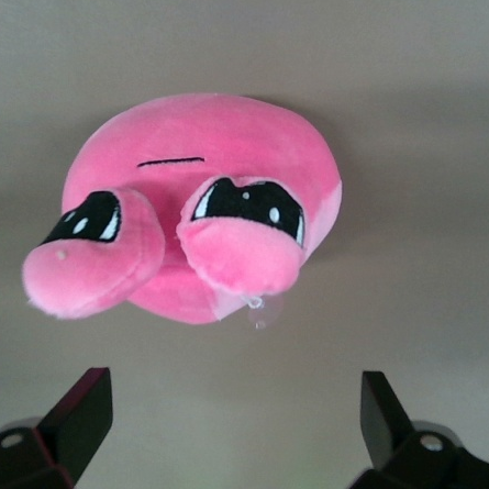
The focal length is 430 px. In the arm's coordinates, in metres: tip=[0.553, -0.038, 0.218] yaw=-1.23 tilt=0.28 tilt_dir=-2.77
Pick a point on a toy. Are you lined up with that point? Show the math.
Toy: pixel (201, 197)
Spot straight below the gripper: (250, 198)
Error right in the picture: about -0.016 m
Error up in the picture: about 0.061 m
Picture right, in the arm's axes = (cos(yaw), sin(yaw)) = (cos(-1.23), sin(-1.23)) = (0.334, -0.942)
Picture up, in the arm's axes = (-sin(yaw), cos(yaw)) = (0.942, 0.334)
Move = error right * picture right + error up * picture up = -0.016 * (0.334, -0.942) + 0.061 * (0.942, 0.334) = (0.052, 0.035) m
Goal = tip + move = (0.553, -0.038) + (0.052, 0.035) = (0.605, -0.003) m
Length of the move = sqrt(0.052^2 + 0.035^2) = 0.063 m
Lined up (within 0.02 m)? 0.063 >= 0.02, so no
